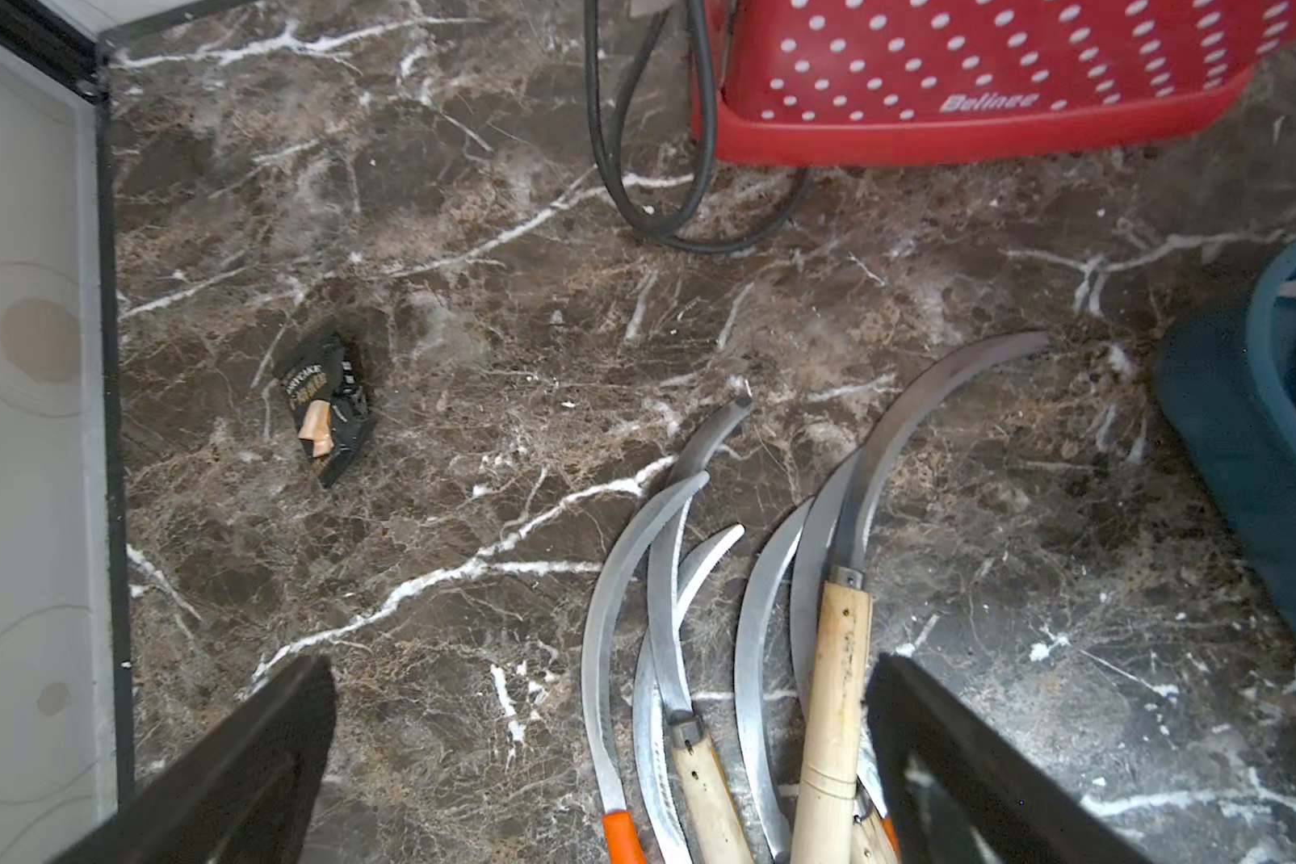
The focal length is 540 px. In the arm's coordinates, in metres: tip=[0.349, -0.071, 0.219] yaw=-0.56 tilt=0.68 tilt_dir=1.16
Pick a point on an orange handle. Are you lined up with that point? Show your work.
Orange handle: at (621, 825)
Going straight down, the gripper lands at: (647, 559)
Offset right in the image ≈ -0.015 m
Offset up in the image ≈ -0.121 m
Image right, in the arm's axes = (cos(yaw), sin(yaw)) = (cos(-0.56), sin(-0.56)) = (0.847, -0.531)
Image up, in the arm's axes = (-sin(yaw), cos(yaw)) = (0.531, 0.847)
Move = offset right · image right + offset up · image up = -0.015 · (0.847, -0.531) + (-0.121) · (0.531, 0.847) = (-0.077, -0.095) m
Goal = tip + move = (0.349, -0.071) + (-0.077, -0.095) = (0.272, -0.166) m
Length of the move = √((-0.077)² + (-0.095)²) = 0.122 m
Lined up (within 0.02 m)? 0.122 ≥ 0.02, so no
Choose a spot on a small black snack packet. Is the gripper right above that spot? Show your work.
Small black snack packet: at (314, 374)
Going straight down, the gripper lands at: (647, 559)
Offset right in the image ≈ -0.191 m
Offset up in the image ≈ 0.097 m
Image right, in the arm's axes = (cos(yaw), sin(yaw)) = (cos(-0.56), sin(-0.56)) = (0.847, -0.531)
Image up, in the arm's axes = (-sin(yaw), cos(yaw)) = (0.531, 0.847)
Move = offset right · image right + offset up · image up = -0.191 · (0.847, -0.531) + 0.097 · (0.531, 0.847) = (-0.110, 0.184) m
Goal = tip + move = (0.349, -0.071) + (-0.110, 0.184) = (0.239, 0.113) m
Length of the move = √((-0.110)² + 0.184²) = 0.214 m
Lined up (within 0.02 m)? 0.214 ≥ 0.02, so no
